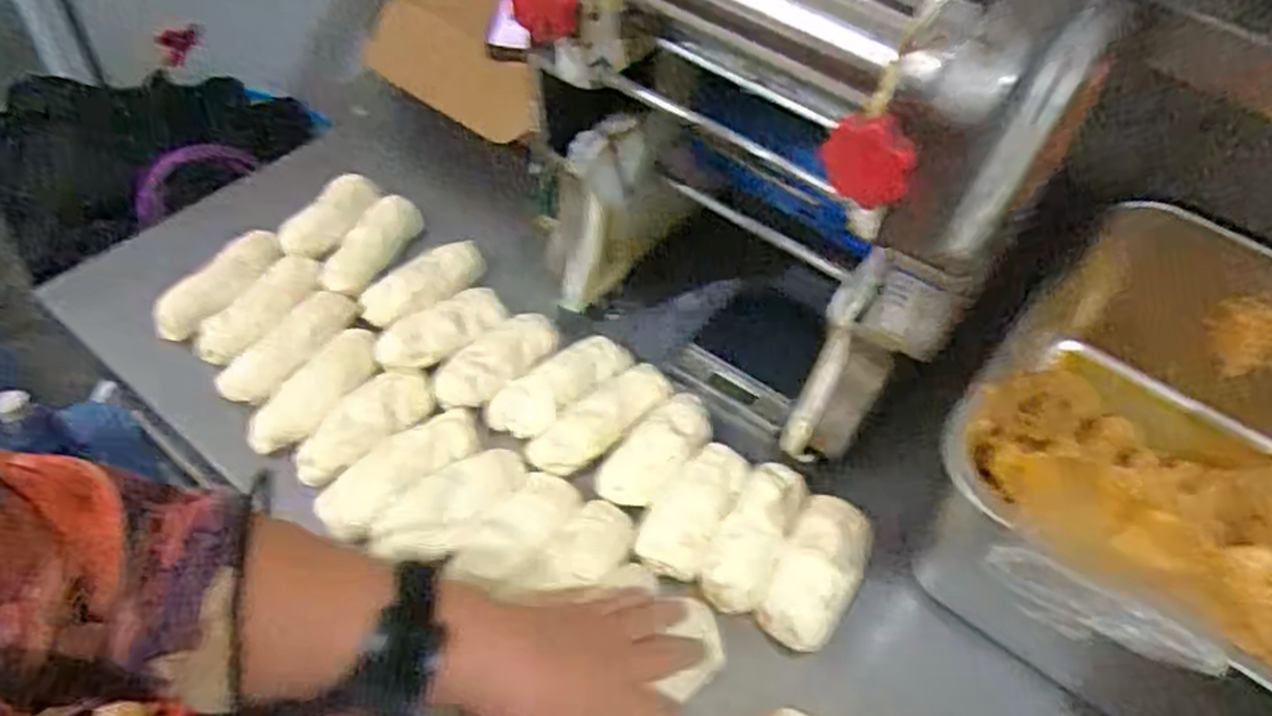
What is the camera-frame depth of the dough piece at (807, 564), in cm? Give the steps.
Edges: (850, 502), (784, 645)
Actual size across the view ≈ 10.7 cm
Size in pixels = √((850 - 784)² + (645 - 502)²) = 157 px
Focal length ≈ 870 px
Depth = focal length · actual size / size in pixels = 870 · 10.7 / 157 = 59.3 cm
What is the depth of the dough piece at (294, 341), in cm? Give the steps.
Edges: (226, 399), (345, 295)
Actual size across the view ≈ 12.2 cm
Size in pixels = √((345 - 226)² + (399 - 295)²) = 158 px
Depth = focal length · actual size / size in pixels = 870 · 12.2 / 158 = 67.2 cm
